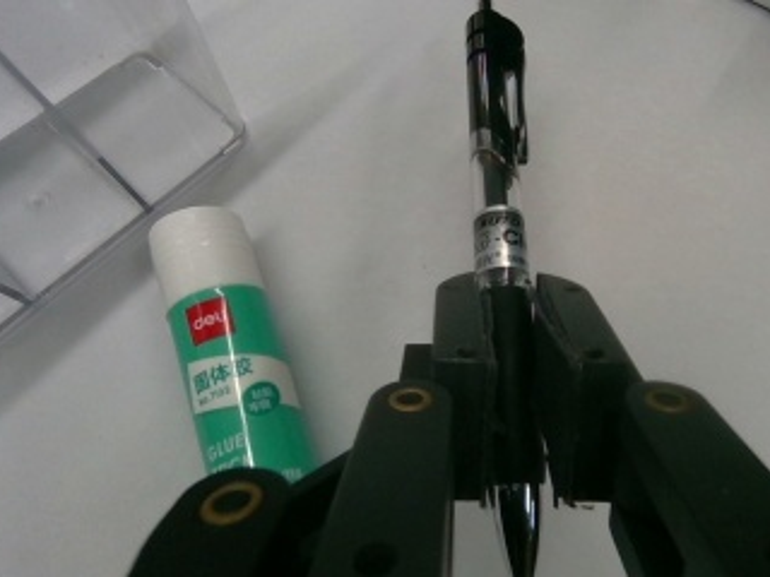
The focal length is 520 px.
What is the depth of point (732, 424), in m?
0.150
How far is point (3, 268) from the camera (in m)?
0.156
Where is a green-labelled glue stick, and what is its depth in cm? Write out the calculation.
Location: (239, 388)
Edge pixels: (178, 360), (275, 335)
Span in the image = √((275 - 178)² + (360 - 335)²) = 100 px
Physical span ≈ 2.4 cm
Depth = focal length · physical span / span in the image = 520 · 2.4 / 100 = 12.5 cm
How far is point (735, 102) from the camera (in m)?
0.197
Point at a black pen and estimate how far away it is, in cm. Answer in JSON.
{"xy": [494, 58], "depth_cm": 12.5}
